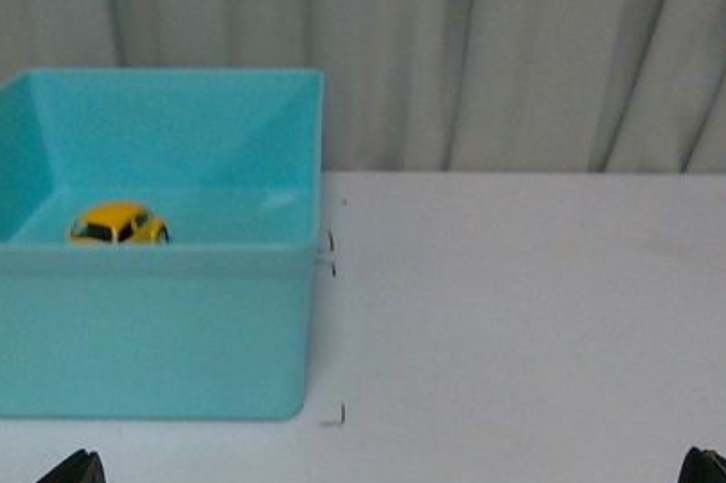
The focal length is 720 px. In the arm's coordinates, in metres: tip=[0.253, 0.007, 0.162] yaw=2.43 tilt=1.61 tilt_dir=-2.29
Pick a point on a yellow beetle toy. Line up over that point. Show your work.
Yellow beetle toy: pixel (119, 223)
Going straight down, the gripper lands: below the image
Offset right in the image: about -0.142 m
Offset up in the image: about 0.387 m
Image right, in the arm's axes = (cos(yaw), sin(yaw)) = (cos(2.43), sin(2.43)) = (-0.757, 0.653)
Image up, in the arm's axes = (-sin(yaw), cos(yaw)) = (-0.653, -0.757)
Move = offset right * image right + offset up * image up = -0.142 * (-0.757, 0.653) + 0.387 * (-0.653, -0.757) = (-0.145, -0.386) m
Target = tip + move = (0.253, 0.007) + (-0.145, -0.386) = (0.108, -0.379) m
Length of the move = sqrt((-0.145)^2 + (-0.386)^2) = 0.412 m
Lined up before moving (within 0.02 m)? 0.412 >= 0.02, so no
